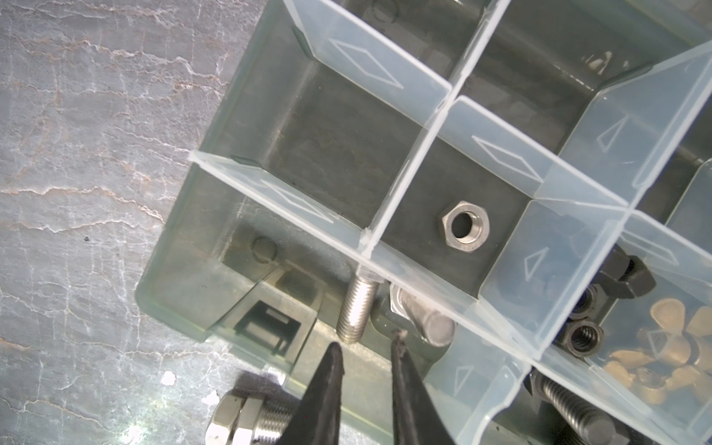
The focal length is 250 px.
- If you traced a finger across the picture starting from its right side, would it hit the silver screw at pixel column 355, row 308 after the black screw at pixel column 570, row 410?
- Yes.
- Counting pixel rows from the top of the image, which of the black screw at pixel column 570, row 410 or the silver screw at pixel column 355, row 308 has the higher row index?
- The black screw.
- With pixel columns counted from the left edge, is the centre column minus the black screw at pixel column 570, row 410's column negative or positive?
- Negative.
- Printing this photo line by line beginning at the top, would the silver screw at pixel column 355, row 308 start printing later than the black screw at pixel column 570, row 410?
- No.
